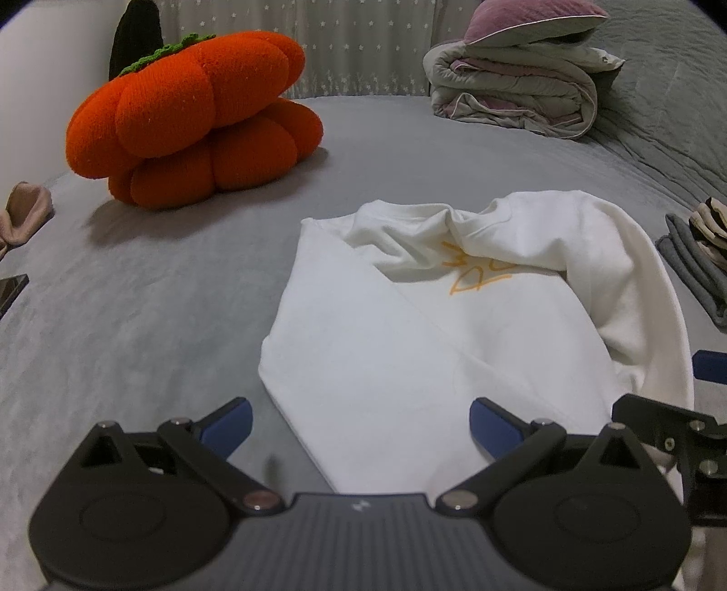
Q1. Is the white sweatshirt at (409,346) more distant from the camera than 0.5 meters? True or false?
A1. false

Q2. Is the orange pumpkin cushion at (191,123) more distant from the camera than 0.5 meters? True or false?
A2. false

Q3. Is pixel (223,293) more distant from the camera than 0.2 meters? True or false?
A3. true

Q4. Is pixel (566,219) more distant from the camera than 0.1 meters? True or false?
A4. true

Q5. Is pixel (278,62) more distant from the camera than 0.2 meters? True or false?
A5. true

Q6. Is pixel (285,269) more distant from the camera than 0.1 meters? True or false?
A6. true

